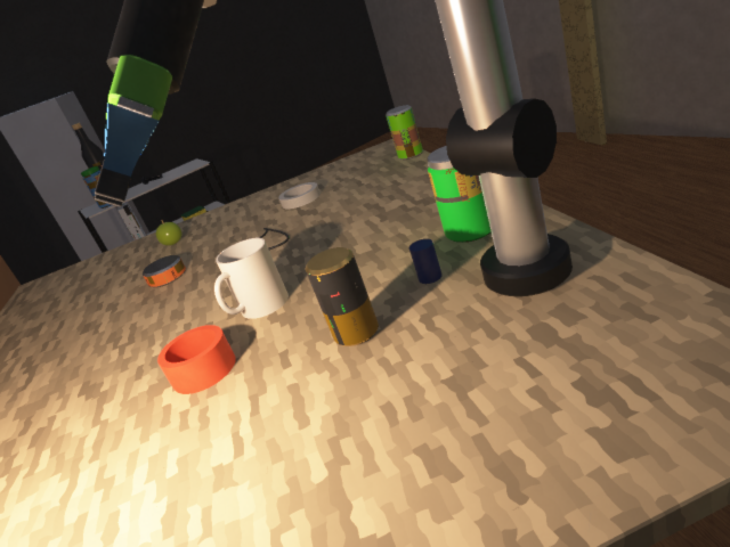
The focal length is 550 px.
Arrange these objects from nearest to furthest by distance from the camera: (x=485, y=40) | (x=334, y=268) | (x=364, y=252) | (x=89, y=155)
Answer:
(x=485, y=40), (x=334, y=268), (x=364, y=252), (x=89, y=155)

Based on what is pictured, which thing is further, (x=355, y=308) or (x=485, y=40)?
(x=355, y=308)

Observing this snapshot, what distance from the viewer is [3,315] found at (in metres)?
1.31

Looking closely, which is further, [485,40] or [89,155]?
[89,155]

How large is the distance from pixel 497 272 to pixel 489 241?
0.556 ft

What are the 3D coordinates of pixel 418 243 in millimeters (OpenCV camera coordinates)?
(79, -45, 821)

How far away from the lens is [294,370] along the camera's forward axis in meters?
0.73

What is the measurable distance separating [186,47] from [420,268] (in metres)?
0.49

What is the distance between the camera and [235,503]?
561mm

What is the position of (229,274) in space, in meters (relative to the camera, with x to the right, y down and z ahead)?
(-0.213, 0.001, 0.864)

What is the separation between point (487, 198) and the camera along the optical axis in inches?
27.52

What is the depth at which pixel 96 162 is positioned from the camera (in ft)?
6.87

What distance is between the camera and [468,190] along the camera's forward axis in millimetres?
854

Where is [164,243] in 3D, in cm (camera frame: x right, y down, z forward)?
(-49.5, -7.5, 135.9)

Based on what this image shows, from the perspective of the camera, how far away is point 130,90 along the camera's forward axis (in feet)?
1.18

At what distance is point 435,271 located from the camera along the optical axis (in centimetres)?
81.7

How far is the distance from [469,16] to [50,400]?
2.704ft

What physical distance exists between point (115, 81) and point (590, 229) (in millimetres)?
679

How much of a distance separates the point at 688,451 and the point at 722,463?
0.081 ft

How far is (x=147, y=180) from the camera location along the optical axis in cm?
220.7

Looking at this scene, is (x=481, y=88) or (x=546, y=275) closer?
(x=481, y=88)

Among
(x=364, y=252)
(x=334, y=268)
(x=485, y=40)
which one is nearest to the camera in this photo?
(x=485, y=40)

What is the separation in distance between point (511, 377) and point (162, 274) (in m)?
0.80
